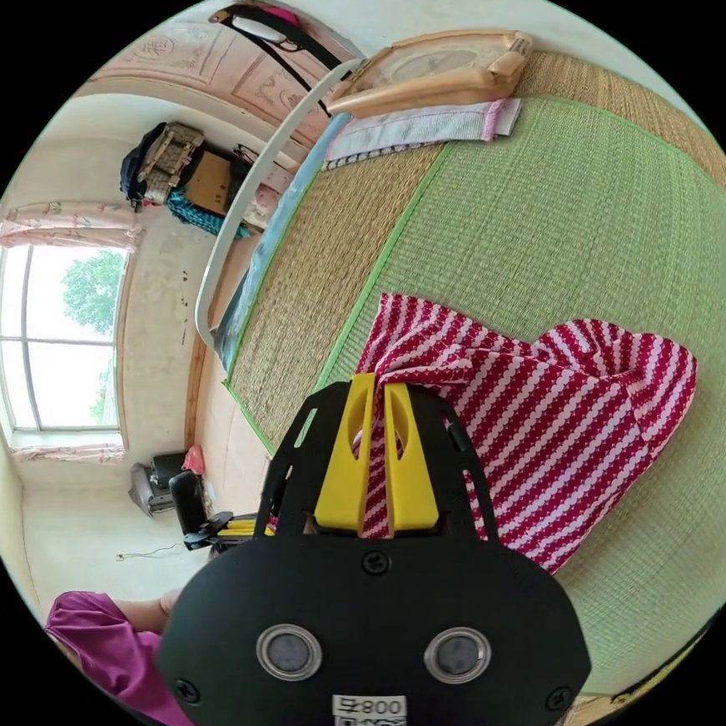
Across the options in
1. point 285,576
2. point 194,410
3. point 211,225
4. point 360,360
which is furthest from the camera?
point 194,410

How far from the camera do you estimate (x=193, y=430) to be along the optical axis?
8.342 ft

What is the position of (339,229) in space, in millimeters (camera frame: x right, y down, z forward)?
(-41, -221, 355)

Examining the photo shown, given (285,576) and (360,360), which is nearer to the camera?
(285,576)

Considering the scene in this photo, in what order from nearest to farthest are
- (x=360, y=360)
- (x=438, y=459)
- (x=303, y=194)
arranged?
(x=438, y=459) → (x=360, y=360) → (x=303, y=194)

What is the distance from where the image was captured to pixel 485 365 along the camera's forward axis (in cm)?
19.4

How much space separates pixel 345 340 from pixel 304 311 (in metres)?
0.113

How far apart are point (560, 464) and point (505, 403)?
76 mm

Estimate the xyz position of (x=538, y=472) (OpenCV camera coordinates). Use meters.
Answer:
(0.153, 0.093, 0.154)

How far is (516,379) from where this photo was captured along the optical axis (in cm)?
17.6

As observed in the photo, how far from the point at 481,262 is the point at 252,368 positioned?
46.1 cm

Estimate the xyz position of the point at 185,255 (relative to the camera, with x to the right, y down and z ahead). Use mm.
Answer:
(-1584, -983, 1639)

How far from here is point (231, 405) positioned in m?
1.822

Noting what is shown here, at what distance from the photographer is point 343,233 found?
349 mm

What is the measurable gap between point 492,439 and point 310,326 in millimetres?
307

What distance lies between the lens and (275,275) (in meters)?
0.453

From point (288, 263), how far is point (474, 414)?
0.417 metres

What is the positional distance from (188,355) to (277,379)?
2420 mm

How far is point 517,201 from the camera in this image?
0.195 metres

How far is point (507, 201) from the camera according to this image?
0.202 metres

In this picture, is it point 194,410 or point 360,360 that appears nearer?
point 360,360

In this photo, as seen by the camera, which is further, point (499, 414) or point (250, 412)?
point (250, 412)

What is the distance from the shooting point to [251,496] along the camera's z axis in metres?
1.613
